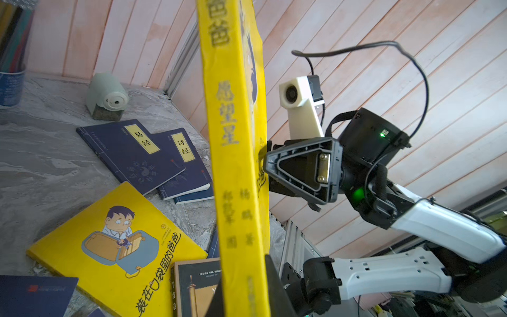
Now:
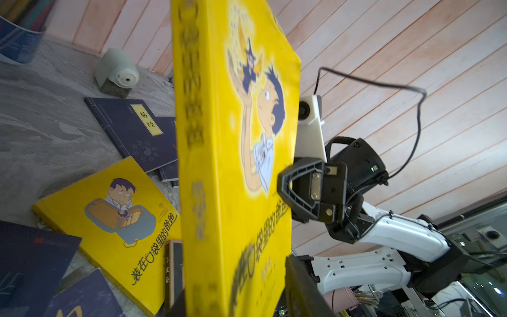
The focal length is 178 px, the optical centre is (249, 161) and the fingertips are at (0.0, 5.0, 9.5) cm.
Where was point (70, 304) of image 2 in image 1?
out of view
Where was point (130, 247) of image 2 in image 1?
[132, 277]
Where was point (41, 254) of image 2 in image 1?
[35, 303]
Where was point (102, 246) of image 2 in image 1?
[103, 282]
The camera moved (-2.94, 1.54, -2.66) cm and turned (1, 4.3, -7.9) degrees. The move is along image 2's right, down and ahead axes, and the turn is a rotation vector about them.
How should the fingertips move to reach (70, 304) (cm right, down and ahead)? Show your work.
In image 1: out of view, so can't triangulate
Estimated depth ≈ 19.4 cm
Right of the camera ≈ -19.7 cm
Down from the camera ≈ 14.6 cm
From the fingertips = (right, down, depth) - fingertips = (-19.7, 14.6, 19.4) - (0.0, 5.0, 9.5) = (-19.7, 9.6, 9.9) cm
Would the fingertips close on that exact spot? no
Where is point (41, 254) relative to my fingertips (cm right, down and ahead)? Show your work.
In image 1: (35, 303)
Lens distortion: small
With the camera's turn undone = (35, 303) rotated by (-1, -4.3, 7.9) degrees = (-25, 288)
Parallax in x = -25 - 41 = -66 px
Pixels from centre = -25 - 249 = -274 px
Depth = (focal length · move right - pixels from centre · move ahead) / parallax = (178 · (-2.94) - (-274) · (-2.66)) / (-66) = (-523.32 - 728.84) / (-66) = -1252.16 / (-66) = 19.0 cm
Right of the camera ≈ -22.4 cm
Down from the camera ≈ 9.2 cm
From the fingertips = (right, down, depth) - fingertips = (-22.4, 9.2, 19.0) - (0.0, 5.0, 9.5) = (-22.4, 4.2, 9.5) cm
Would the fingertips close on that exact spot? no
